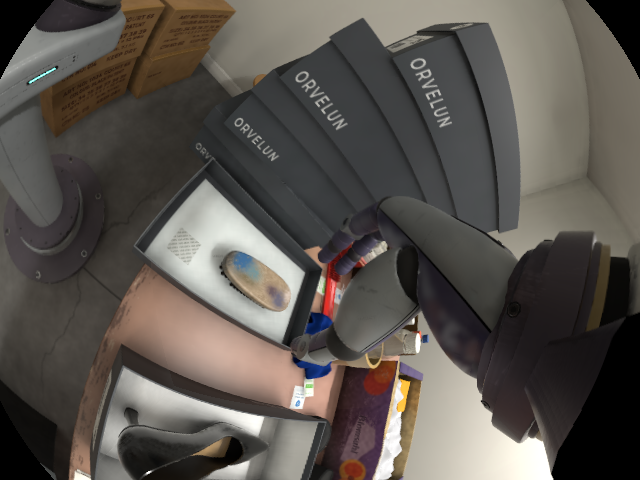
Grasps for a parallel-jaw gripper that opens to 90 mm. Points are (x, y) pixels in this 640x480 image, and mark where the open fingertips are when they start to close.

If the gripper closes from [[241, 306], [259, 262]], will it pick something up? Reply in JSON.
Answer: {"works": true}

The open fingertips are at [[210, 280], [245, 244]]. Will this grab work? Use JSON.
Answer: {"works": false, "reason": "off_balance"}

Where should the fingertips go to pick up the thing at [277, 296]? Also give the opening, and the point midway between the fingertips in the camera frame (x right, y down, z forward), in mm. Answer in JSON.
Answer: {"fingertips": [[240, 309], [261, 260]], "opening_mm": 88, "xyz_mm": [-103, 66, 309]}

